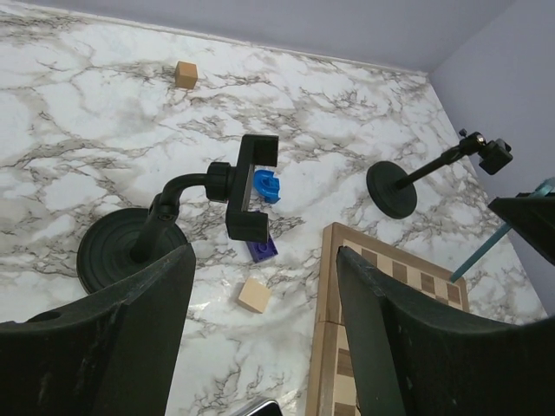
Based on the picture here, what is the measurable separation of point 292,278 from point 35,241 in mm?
289

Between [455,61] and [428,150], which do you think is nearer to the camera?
[428,150]

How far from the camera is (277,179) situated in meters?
0.481

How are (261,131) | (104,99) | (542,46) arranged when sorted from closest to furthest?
(104,99) < (261,131) < (542,46)

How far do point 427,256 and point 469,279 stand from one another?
113 millimetres

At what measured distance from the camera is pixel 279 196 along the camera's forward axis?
0.493 metres

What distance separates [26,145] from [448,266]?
663 mm

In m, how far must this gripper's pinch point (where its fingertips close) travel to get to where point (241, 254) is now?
0.284

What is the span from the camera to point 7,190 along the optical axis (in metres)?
0.329

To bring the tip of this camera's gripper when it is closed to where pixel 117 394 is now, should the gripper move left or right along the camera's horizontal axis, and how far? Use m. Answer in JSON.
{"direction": "left", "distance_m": 0.032}

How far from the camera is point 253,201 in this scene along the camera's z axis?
0.467m

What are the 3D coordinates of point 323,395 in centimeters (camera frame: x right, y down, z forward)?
(5.0, 20.9, 38.4)

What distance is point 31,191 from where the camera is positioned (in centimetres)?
33.9

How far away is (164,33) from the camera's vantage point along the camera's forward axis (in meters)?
0.504

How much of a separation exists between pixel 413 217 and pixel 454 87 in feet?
1.505

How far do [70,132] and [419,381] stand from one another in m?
0.430

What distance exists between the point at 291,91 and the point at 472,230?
47.4 centimetres

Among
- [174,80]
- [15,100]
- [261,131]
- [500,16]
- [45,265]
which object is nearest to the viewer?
[45,265]

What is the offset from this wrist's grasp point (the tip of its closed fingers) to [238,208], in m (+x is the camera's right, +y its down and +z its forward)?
(-0.018, -0.021, 0.047)

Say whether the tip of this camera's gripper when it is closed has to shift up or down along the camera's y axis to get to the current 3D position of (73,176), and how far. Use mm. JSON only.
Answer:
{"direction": "up", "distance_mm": 57}

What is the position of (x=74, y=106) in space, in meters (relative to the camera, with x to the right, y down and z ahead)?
(-0.241, -0.124, 0.394)

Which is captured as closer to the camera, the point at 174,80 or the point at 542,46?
the point at 174,80

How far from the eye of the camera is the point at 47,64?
15.63 inches

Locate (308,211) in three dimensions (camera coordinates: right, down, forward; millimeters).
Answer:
(43, 0, 509)

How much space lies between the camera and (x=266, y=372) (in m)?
0.386

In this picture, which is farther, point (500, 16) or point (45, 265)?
point (500, 16)

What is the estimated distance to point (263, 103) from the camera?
55.0cm
